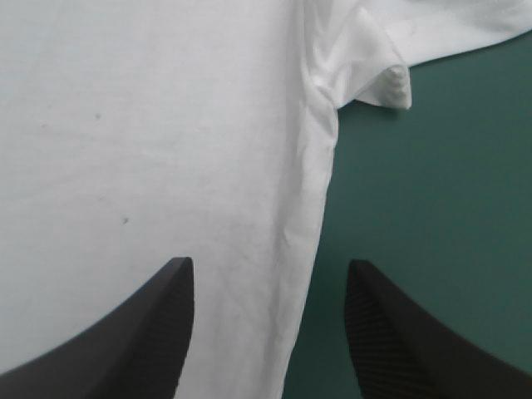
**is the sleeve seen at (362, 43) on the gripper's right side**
Yep.

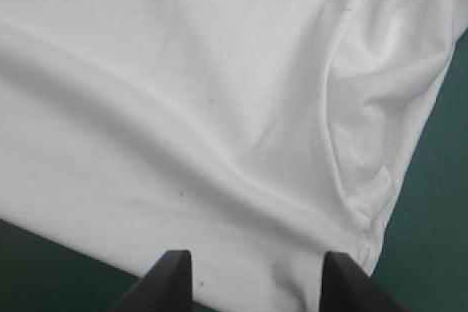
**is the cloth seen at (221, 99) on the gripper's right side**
Nope.

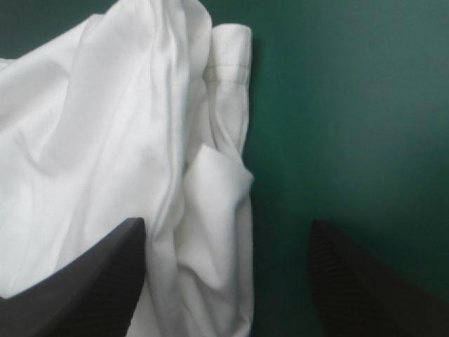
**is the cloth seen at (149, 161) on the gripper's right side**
Nope.

